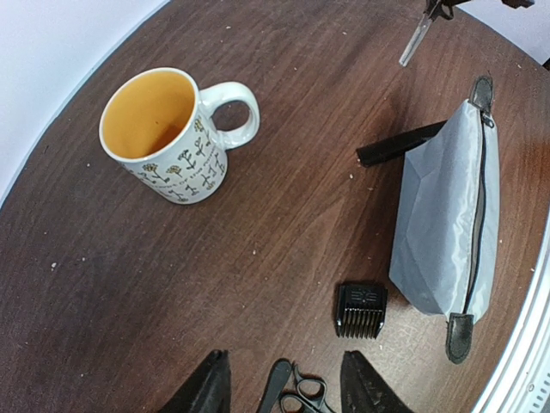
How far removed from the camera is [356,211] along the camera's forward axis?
29.6 cm

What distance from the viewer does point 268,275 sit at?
28.2 centimetres

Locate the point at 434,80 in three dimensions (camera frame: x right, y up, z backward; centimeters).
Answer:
(21.2, 18.8, -33.8)

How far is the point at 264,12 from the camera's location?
37.6 centimetres

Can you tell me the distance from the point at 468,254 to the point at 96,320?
14.72 inches

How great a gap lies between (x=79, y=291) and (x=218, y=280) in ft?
0.591

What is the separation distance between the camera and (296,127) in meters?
0.320

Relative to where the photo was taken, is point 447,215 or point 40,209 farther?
point 40,209

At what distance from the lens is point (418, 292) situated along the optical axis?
21.2 centimetres

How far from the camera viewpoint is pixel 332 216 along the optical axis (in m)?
0.295

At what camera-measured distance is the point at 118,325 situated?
0.270 metres

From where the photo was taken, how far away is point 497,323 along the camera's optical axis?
26.0cm

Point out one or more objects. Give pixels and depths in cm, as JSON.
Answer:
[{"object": "grey pouch", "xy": [440, 211], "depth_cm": 20.6}, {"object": "small black block", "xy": [361, 310], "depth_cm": 26.2}]

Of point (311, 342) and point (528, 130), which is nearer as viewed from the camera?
point (311, 342)

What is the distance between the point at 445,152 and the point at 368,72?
7.00 inches

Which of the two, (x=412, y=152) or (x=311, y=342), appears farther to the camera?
(x=412, y=152)

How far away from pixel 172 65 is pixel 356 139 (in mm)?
274

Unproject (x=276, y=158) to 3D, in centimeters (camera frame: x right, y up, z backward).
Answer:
(-0.7, 6.1, -31.2)
